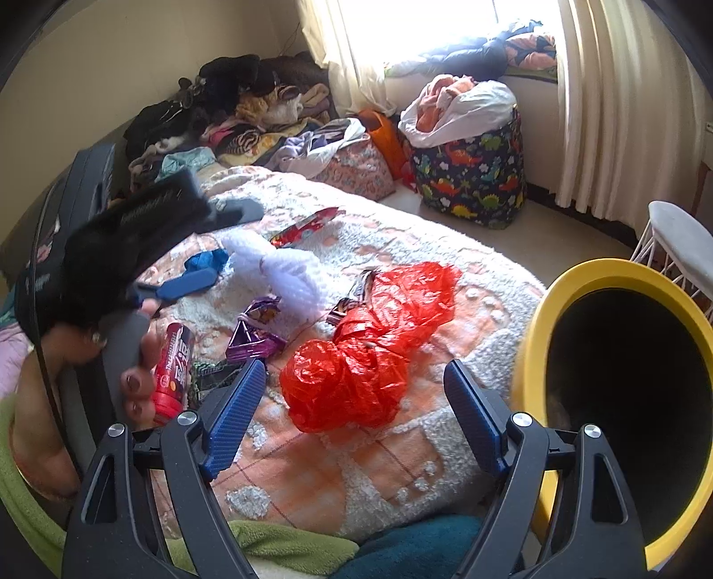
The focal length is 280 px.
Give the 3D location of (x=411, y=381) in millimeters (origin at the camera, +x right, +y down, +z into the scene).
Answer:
(39, 63, 183)

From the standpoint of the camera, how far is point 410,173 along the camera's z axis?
4.822 feet

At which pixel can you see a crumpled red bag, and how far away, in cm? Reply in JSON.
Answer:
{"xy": [366, 356], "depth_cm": 15.4}

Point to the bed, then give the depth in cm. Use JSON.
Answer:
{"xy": [401, 450], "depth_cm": 15.4}

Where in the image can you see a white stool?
(682, 236)

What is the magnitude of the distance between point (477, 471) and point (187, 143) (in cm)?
184.8

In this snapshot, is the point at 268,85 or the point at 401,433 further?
the point at 268,85

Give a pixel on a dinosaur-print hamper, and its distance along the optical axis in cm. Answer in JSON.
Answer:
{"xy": [473, 174], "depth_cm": 91.0}

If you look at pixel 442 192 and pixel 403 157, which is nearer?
pixel 442 192

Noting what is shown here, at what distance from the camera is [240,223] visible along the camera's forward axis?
155mm

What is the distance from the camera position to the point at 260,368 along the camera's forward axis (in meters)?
0.117

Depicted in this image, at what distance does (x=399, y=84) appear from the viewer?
1288 mm

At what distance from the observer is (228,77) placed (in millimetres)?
1143

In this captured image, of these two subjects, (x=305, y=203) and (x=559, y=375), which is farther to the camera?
(x=305, y=203)

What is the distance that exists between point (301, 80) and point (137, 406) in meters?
1.897

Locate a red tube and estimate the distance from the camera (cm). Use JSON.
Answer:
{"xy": [174, 372], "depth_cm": 18.8}

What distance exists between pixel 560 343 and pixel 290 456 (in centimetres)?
22.2

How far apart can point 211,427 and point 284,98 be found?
1.776 meters

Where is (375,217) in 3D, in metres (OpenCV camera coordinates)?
(0.026, -0.093, 0.331)

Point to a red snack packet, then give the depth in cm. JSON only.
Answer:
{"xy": [305, 227], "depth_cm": 31.6}

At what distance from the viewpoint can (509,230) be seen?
40.85 inches

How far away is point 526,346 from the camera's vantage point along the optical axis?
14.6 centimetres

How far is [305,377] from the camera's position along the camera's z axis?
0.143m
